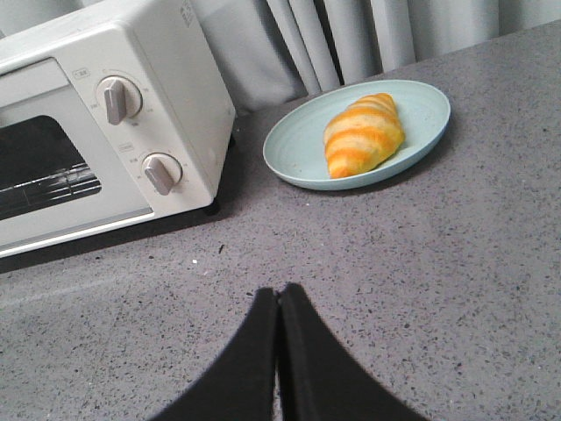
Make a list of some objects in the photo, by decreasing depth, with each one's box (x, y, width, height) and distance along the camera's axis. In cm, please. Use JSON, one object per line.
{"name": "light blue plate", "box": [263, 80, 188, 110], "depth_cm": 50.5}
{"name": "croissant", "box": [323, 93, 82, 85], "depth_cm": 42.6}
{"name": "white toaster oven", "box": [0, 0, 235, 257], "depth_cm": 35.1}

